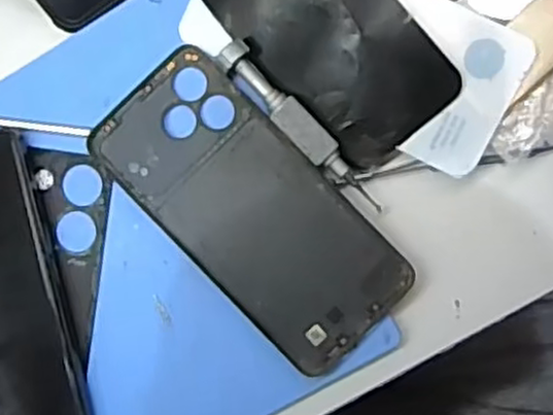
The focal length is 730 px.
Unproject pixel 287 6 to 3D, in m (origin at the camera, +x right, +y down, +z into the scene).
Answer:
(0.006, -0.097, 0.353)

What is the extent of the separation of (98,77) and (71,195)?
0.205 feet

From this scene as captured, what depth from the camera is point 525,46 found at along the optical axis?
340 mm

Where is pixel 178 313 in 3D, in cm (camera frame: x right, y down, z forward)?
(-5.0, 5.5, 37.5)

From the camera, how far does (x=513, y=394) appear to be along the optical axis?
52.2 cm

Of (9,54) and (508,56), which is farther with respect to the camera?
(9,54)

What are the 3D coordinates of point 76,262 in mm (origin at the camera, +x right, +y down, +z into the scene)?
(-104, 29, 385)

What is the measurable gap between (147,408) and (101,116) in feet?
0.500

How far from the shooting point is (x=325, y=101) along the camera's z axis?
0.363 meters

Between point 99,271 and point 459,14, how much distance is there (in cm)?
22.3

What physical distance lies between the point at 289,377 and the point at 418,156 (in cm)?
12.8

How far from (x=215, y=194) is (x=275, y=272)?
5.0cm

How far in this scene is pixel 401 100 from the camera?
0.354 meters

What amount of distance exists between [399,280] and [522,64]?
0.120 meters

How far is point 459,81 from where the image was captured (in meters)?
0.347

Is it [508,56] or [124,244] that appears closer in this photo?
[508,56]

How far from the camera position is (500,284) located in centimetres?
36.4

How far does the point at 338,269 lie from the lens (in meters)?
0.366

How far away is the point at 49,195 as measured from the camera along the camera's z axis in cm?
38.9

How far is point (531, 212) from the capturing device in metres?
0.363
